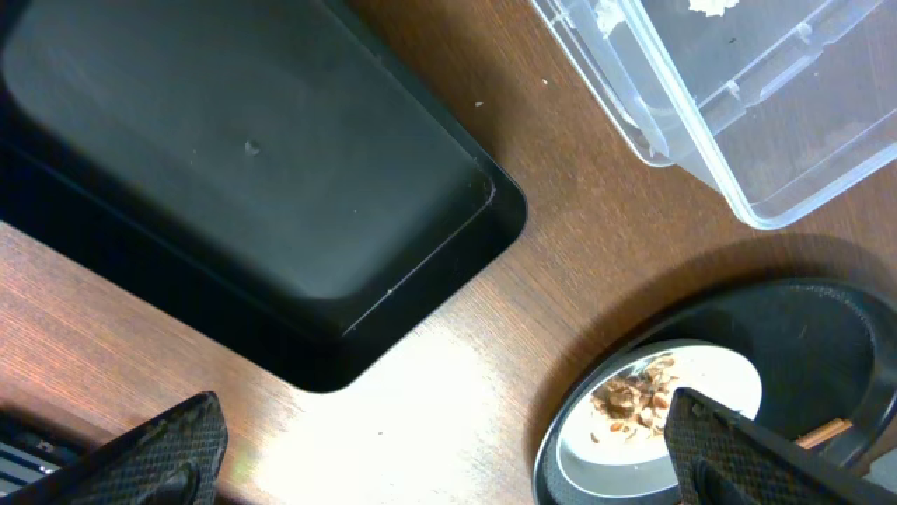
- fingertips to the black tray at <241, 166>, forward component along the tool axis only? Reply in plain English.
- 180 mm along the approach axis.
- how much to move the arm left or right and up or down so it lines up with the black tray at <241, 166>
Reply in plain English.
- I'd say 117 mm left and 5 mm up.
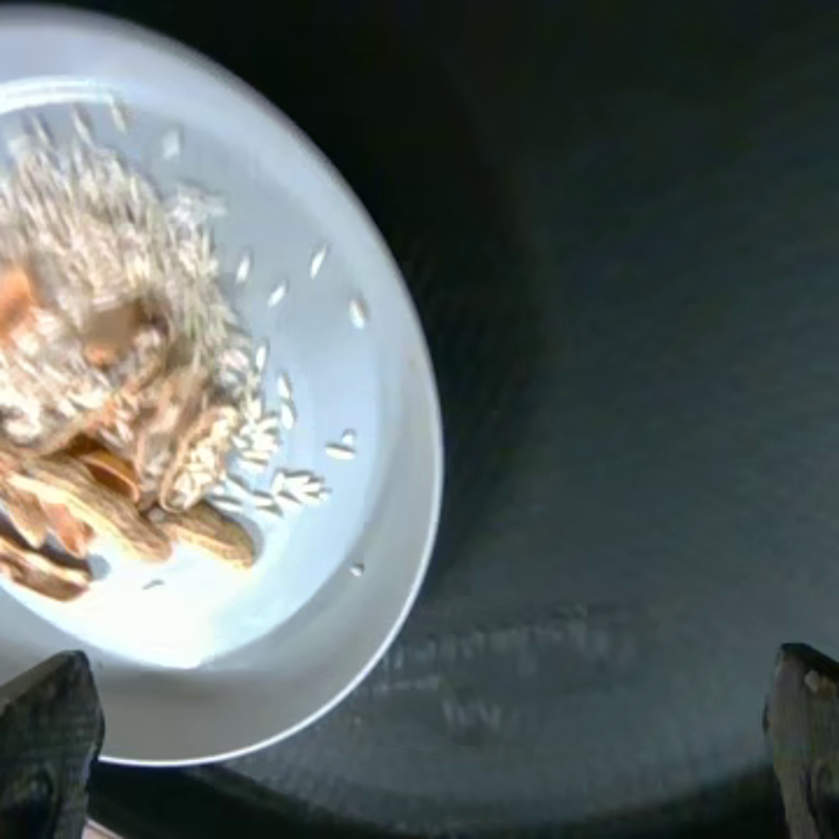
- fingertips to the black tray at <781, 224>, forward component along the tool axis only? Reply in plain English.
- 88 mm along the approach axis.
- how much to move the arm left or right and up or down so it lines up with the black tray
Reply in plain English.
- I'd say 71 mm right and 40 mm up.
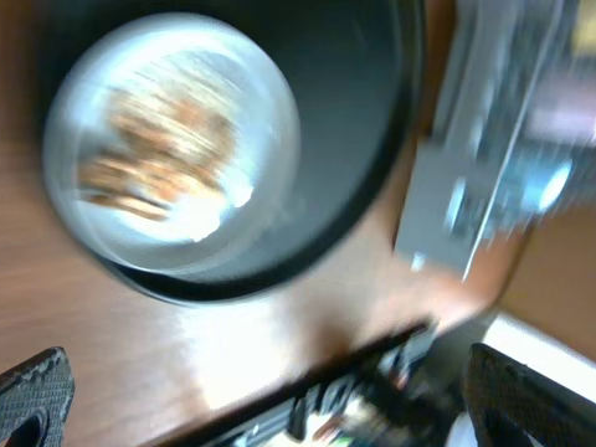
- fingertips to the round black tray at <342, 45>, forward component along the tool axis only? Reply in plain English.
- 317 mm along the approach axis.
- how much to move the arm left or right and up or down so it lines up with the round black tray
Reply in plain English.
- I'd say 62 mm right and 59 mm up.
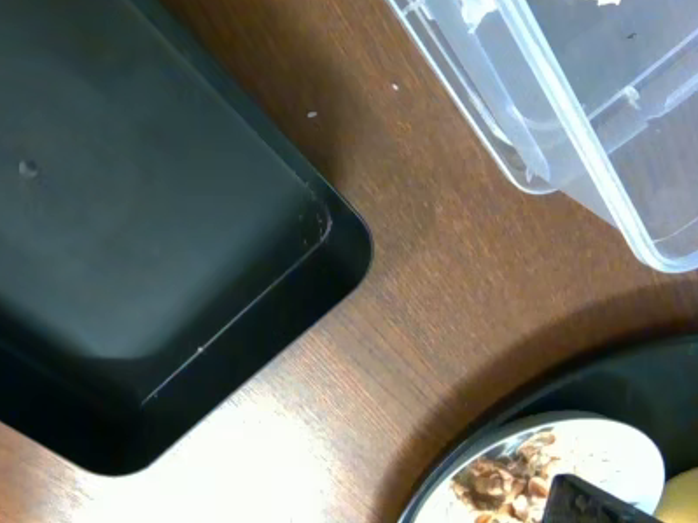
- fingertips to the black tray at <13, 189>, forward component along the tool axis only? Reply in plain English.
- 189 mm along the approach axis.
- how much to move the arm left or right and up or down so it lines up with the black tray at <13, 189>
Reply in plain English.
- I'd say 120 mm left and 6 mm up.
